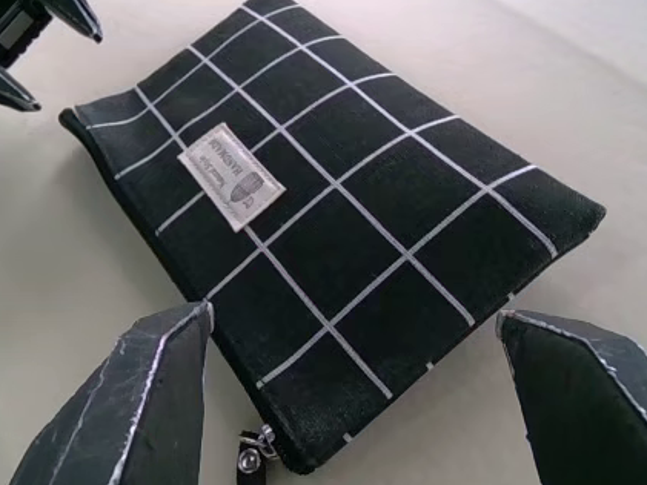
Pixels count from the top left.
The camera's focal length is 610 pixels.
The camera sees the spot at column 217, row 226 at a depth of 23.7 cm.
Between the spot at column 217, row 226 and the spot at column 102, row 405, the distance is 17.4 cm.
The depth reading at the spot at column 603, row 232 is 21.6 cm.
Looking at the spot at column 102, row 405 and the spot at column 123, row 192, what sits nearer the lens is the spot at column 102, row 405.
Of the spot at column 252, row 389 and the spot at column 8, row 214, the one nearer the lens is the spot at column 252, row 389.
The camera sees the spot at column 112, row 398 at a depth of 6.6 cm.
